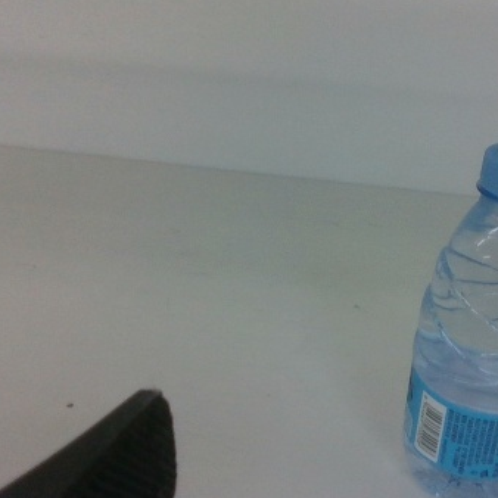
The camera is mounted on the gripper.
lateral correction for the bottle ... right
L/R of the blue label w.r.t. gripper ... right
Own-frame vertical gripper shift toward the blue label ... down
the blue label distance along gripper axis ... 13.4 cm
